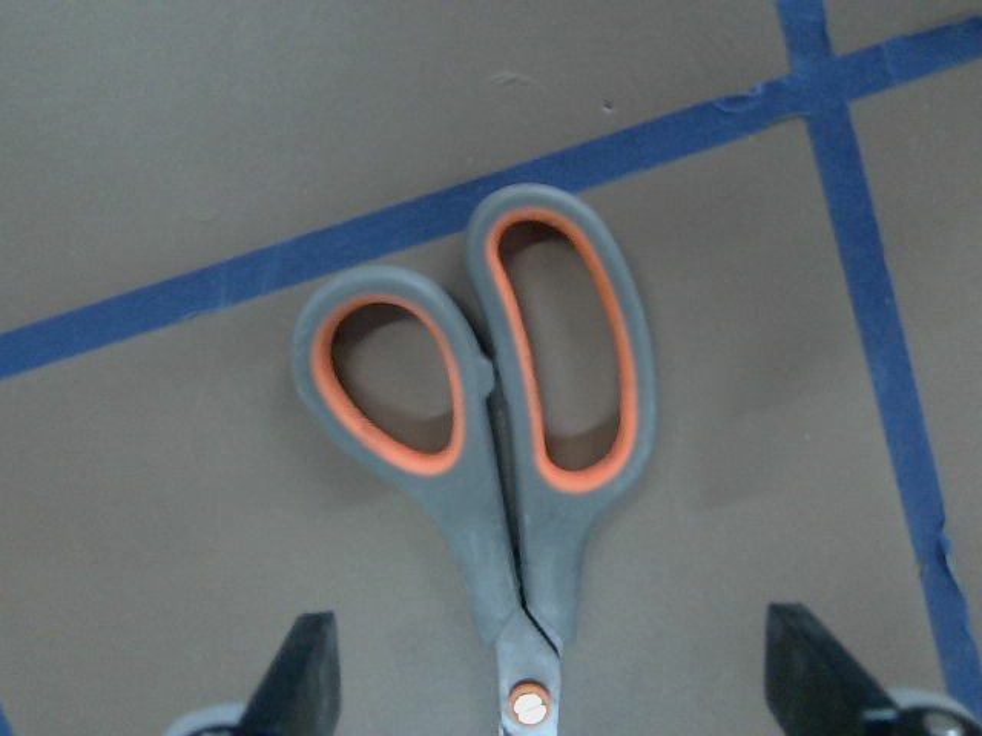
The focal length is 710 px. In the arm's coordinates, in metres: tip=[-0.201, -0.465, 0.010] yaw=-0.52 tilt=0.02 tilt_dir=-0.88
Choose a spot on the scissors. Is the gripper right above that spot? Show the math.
Scissors: at (500, 489)
Spot straight below the gripper: (544, 610)
Gap right in the picture ≈ -0.010 m
Gap up in the picture ≈ 0.029 m
Picture right, in the arm's axes = (cos(yaw), sin(yaw)) = (cos(-0.52), sin(-0.52)) = (0.868, -0.497)
Picture up, in the arm's axes = (-sin(yaw), cos(yaw)) = (0.497, 0.868)
Move = gap right · picture right + gap up · picture up = -0.010 · (0.868, -0.497) + 0.029 · (0.497, 0.868) = (0.006, 0.030) m
Target = tip + move = (-0.201, -0.465) + (0.006, 0.030) = (-0.195, -0.435) m
Distance to move = √(0.006² + 0.030²) = 0.031 m
Lined up (within 0.02 m)? 0.031 ≥ 0.02, so no
